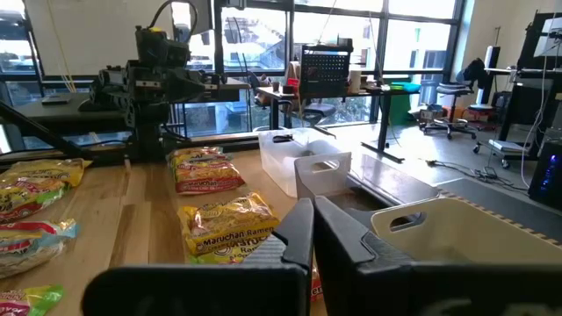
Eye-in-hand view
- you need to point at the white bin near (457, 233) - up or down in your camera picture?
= down
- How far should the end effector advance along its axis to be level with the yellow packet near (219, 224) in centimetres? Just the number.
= 23.4
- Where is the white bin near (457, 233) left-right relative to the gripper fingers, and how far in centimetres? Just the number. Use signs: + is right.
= +20.2
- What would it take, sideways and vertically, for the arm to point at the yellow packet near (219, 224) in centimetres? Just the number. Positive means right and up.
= -10.1, -16.0
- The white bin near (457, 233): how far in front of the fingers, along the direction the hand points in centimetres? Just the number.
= 20.3
